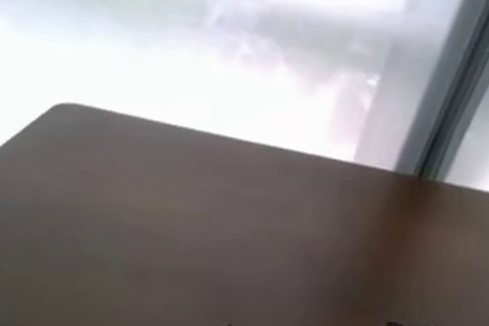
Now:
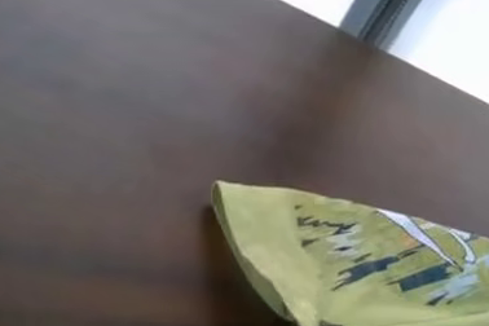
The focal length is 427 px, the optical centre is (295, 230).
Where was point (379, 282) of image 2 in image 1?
out of view
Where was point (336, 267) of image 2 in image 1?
out of view
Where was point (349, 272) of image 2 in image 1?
out of view
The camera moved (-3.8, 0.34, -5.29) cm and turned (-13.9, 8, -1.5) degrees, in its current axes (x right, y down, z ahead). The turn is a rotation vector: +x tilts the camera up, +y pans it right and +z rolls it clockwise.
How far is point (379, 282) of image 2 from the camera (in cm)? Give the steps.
Match in image 1: out of view, so can't triangulate
Depth ≈ 35.0 cm
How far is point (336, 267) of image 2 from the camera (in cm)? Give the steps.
Match in image 1: out of view, so can't triangulate
Depth ≈ 34.1 cm
